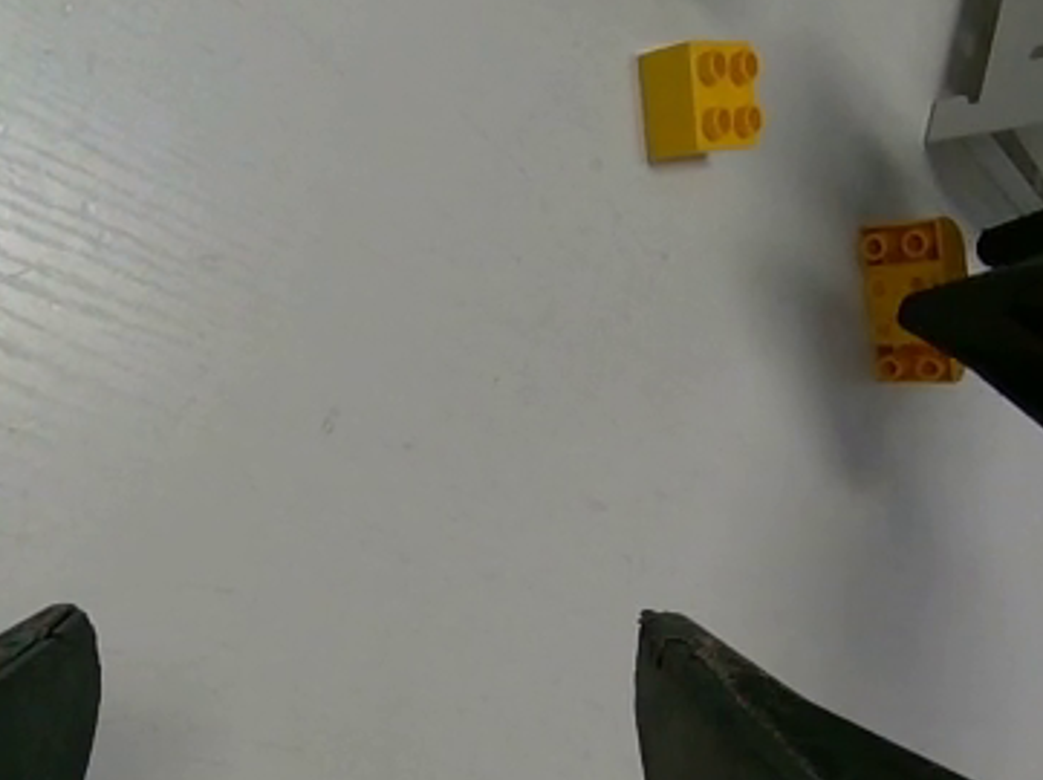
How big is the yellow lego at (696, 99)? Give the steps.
Actual size ≈ 3.6 cm
Opposite edges: (642, 105), (754, 93)
Size in the image = √((754 − 642)² + (105 − 93)²) = 113 px
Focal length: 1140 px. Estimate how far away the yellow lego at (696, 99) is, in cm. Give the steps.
Distance from the camera = focal length × actual size / size in the image = 1140 × 3.6 / 113 = 36.3 cm
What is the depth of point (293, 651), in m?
0.280
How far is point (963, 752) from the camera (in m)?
0.527
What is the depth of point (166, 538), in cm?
25.6
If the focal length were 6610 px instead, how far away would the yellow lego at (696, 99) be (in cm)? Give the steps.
Distance from the camera = focal length × actual size / size in the image = 6610 × 3.6 / 113 = 210.6 cm
